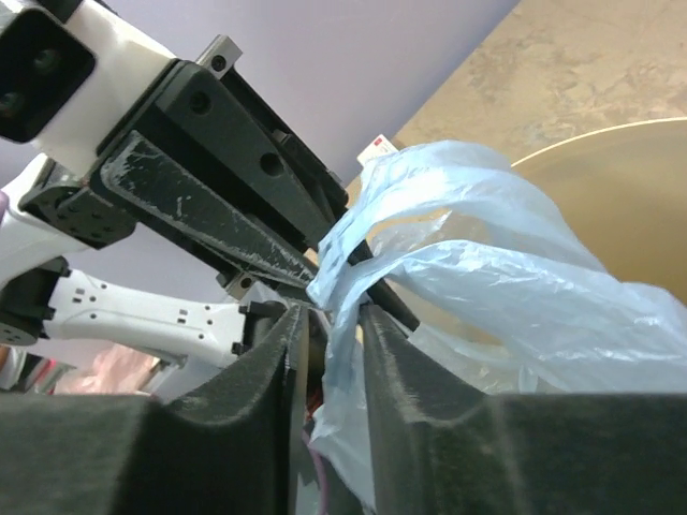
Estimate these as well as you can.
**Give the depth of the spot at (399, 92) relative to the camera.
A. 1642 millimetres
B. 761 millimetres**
B

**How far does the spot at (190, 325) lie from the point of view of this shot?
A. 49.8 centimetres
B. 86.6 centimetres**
A

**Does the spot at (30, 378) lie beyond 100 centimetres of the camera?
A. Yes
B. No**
A

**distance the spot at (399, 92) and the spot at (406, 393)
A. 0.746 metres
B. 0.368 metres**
A

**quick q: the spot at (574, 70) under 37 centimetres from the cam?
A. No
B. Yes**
A

